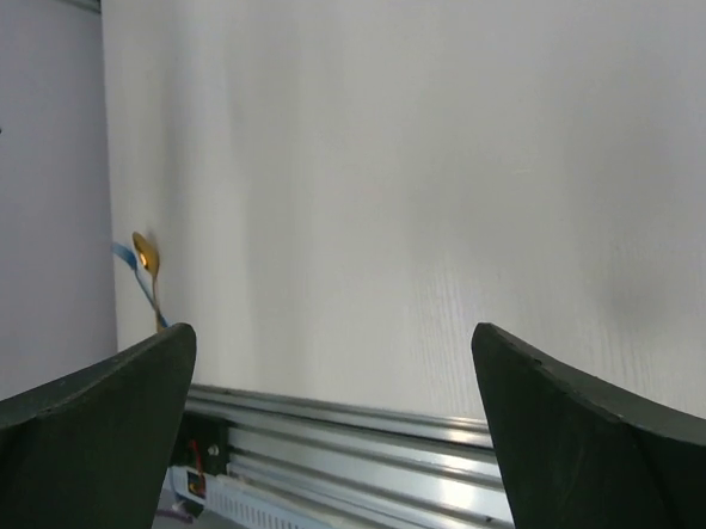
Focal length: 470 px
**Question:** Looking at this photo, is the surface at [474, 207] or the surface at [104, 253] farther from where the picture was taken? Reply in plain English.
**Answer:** The surface at [104, 253] is the more distant one.

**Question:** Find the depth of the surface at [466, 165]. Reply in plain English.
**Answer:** Approximately 13.5in.

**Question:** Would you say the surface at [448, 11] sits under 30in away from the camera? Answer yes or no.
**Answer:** Yes.

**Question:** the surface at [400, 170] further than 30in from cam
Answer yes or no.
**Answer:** No.

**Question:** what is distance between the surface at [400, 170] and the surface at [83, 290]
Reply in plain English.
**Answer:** My estimate is 27.5in.

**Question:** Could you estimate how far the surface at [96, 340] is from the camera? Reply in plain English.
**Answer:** 33.0in, roughly.

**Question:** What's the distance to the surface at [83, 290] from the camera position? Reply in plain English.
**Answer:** Close to 32.6in.

